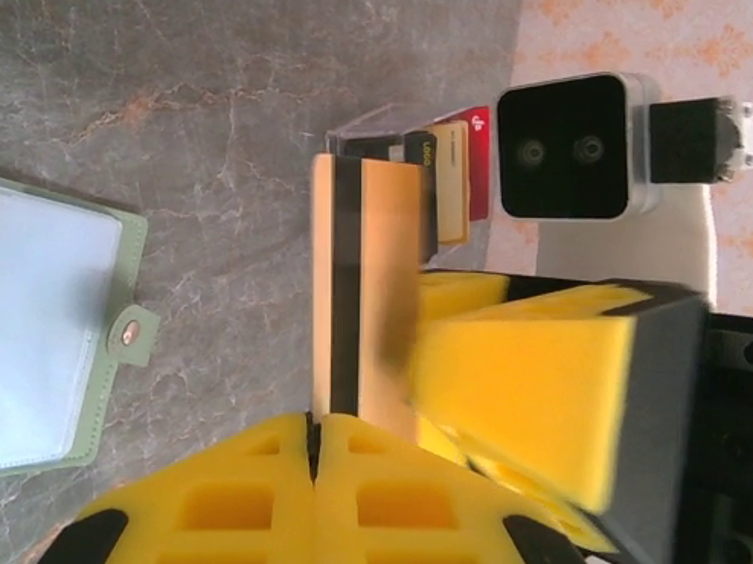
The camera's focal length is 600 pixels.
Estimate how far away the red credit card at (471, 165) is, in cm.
42.9
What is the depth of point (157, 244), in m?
0.272
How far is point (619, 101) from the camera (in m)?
0.161
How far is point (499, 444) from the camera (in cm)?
10.3
